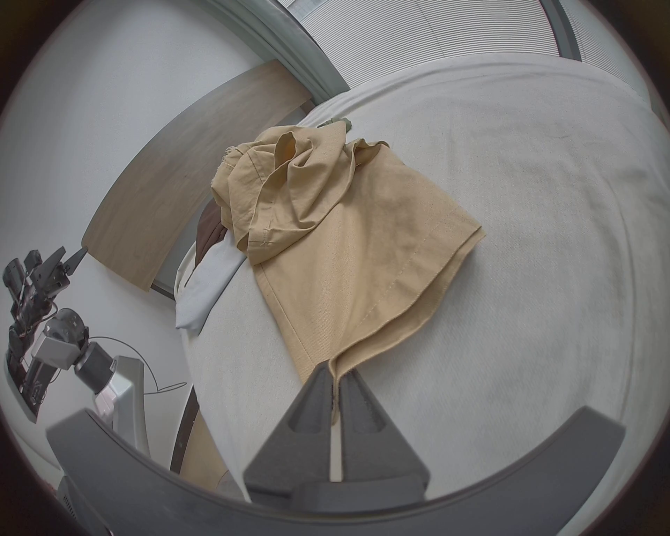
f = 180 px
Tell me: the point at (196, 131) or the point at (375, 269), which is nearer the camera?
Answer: the point at (375, 269)
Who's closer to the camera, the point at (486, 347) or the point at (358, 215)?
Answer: the point at (486, 347)
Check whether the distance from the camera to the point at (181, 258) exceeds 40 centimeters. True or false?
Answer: true
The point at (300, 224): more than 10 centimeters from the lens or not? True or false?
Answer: true
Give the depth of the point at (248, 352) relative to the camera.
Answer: 16.8 centimeters
